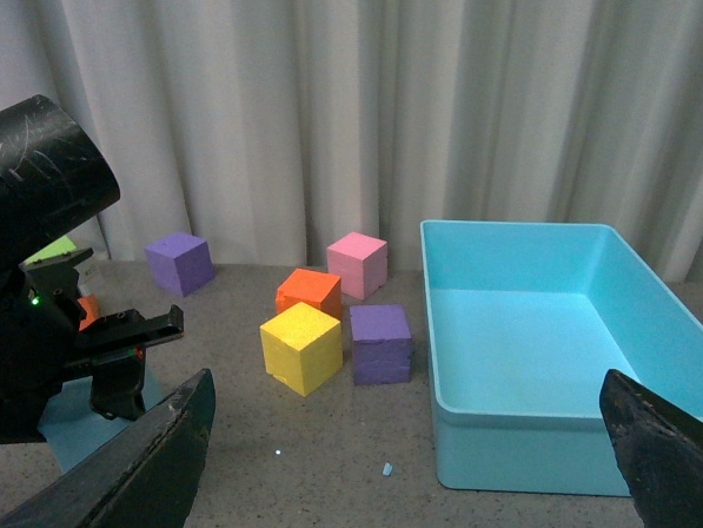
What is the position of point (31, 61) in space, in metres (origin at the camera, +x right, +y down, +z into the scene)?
(-0.400, -0.252, 0.595)

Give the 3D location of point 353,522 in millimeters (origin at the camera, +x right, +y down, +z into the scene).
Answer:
(2, 199, 353)

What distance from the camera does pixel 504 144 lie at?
0.653 m

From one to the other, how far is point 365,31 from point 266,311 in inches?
14.24

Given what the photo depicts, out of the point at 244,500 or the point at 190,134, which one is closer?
the point at 244,500

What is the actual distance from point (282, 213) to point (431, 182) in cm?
21.6

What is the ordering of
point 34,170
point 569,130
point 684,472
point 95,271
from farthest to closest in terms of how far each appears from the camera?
point 95,271
point 569,130
point 34,170
point 684,472

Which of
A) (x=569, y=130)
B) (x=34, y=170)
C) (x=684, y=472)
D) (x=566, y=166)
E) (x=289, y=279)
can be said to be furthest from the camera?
(x=566, y=166)

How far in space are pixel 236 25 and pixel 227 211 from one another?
24.9 centimetres

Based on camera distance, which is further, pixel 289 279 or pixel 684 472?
pixel 289 279

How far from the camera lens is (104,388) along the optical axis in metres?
0.266

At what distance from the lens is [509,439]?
0.330 m

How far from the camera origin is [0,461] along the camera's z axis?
1.344 ft

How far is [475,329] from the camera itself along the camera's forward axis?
1.842 ft

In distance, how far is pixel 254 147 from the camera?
625 mm

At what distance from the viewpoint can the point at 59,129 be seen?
8.06 inches

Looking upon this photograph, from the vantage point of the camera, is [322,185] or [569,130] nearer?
[569,130]

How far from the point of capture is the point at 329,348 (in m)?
0.476

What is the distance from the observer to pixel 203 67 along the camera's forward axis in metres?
0.597

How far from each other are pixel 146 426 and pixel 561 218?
70.6cm

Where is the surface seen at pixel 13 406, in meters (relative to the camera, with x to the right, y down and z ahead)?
(-0.187, 0.079, 0.259)

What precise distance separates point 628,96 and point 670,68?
0.183ft

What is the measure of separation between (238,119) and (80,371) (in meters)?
0.418
